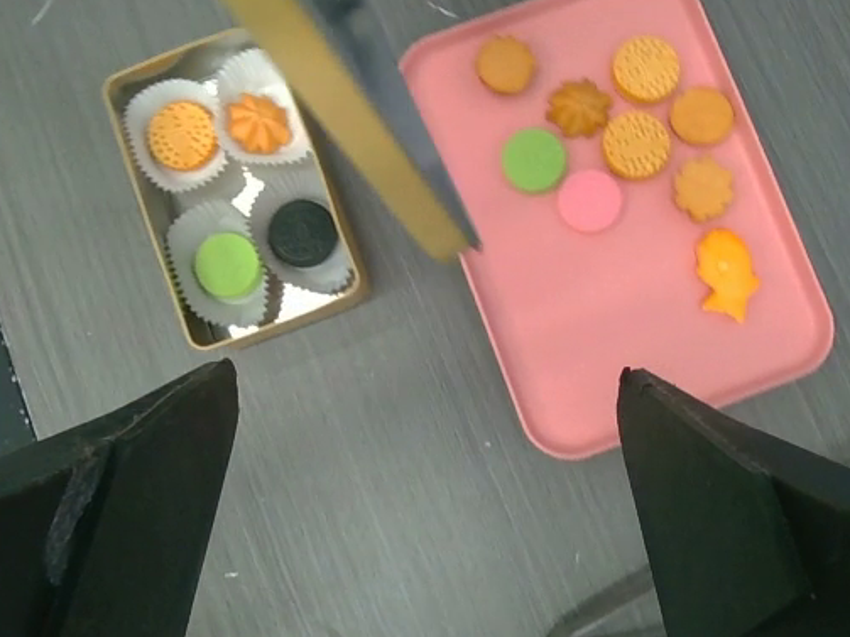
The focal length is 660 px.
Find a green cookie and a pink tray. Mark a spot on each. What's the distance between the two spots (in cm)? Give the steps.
Green cookie: at (533, 154), depth ≈ 45.5 cm
Pink tray: at (578, 306), depth ≈ 45.3 cm
Offset across the image ≈ 10.9 cm
Depth offset = 45.5 - 45.3 = 0.2 cm
Total distance = √(offset across the image² + depth offset²) = √(10.9² + 0.2²) = 10.9 cm
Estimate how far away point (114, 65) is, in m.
0.48
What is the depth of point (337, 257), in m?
0.45
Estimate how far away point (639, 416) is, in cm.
13.4
